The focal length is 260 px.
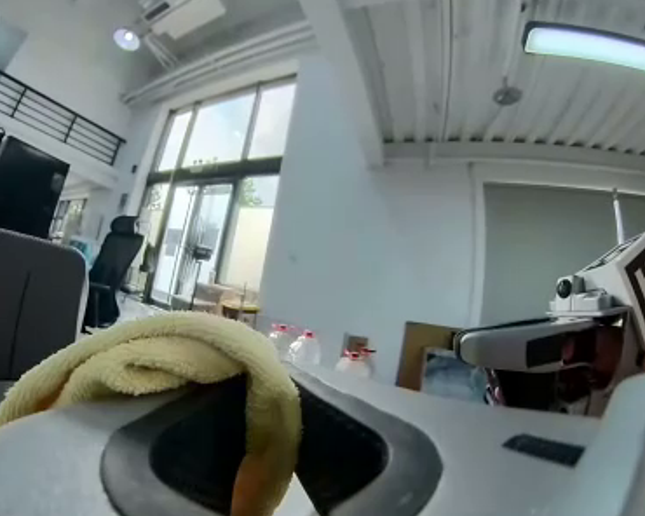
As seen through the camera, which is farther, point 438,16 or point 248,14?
point 248,14

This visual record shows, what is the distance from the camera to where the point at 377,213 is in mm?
2970

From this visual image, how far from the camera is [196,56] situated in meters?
3.989

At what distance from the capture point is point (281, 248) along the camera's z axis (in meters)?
3.199

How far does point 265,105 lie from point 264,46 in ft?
3.320

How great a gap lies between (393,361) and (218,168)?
12.270ft

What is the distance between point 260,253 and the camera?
3451 mm

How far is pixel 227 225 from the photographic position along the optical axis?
12.131ft

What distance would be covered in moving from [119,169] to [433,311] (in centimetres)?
629.5

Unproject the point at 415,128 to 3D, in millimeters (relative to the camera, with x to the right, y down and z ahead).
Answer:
(1037, -1341, 2656)

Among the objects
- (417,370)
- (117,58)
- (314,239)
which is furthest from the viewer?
(117,58)

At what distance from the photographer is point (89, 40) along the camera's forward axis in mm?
3043

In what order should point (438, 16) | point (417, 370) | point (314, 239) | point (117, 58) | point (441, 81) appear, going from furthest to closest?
point (117, 58), point (314, 239), point (417, 370), point (441, 81), point (438, 16)

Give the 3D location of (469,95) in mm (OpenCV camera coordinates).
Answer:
(1336, -1343, 2003)

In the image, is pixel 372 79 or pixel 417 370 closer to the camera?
pixel 372 79

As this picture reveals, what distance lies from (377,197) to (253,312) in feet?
6.298

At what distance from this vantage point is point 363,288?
287.1 centimetres

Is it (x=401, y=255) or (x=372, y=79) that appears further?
(x=401, y=255)

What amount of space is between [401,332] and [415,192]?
1471 mm

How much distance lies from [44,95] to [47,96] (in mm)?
79

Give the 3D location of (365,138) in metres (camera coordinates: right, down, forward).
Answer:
(0.452, -1.151, 2.488)

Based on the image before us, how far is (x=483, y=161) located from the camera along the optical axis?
2.678 metres

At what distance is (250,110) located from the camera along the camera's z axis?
161.96 inches
